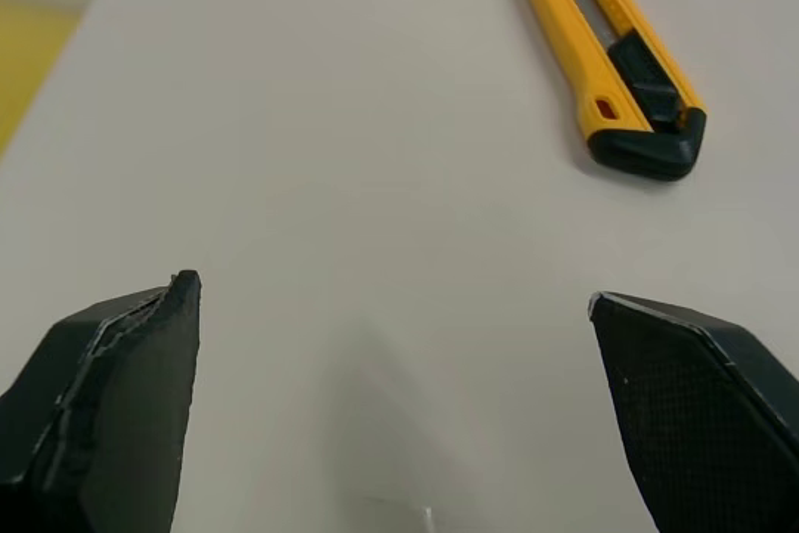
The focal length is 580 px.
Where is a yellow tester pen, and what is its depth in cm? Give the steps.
Location: (641, 114)
Endpoints: (574, 93), (669, 55)
Apparent size = sqrt((669 - 574)^2 + (93 - 55)^2) = 102 px
Real size ≈ 3.5 cm
Depth = focal length * real size / apparent size = 580 * 3.5 / 102 = 19.9 cm
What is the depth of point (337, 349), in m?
0.16
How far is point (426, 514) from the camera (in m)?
0.14
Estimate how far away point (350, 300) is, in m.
0.16
